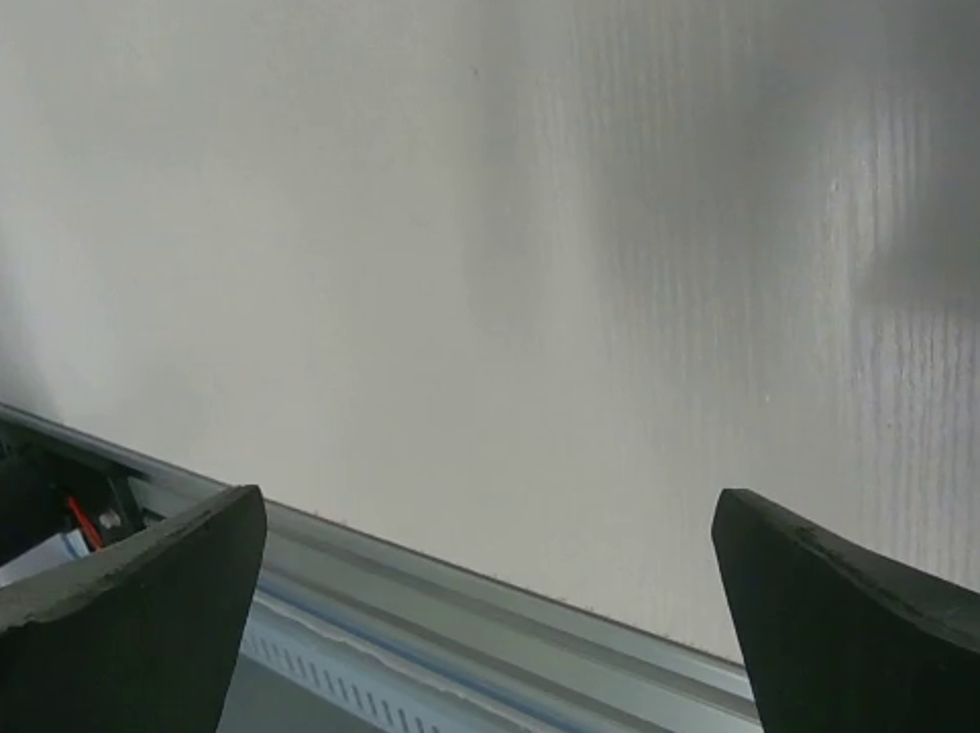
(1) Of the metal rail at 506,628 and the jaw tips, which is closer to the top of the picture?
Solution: The jaw tips are nearer the top of the picture than the metal rail at 506,628.
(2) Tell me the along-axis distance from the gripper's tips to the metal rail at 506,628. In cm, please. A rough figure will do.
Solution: 5 centimetres more.
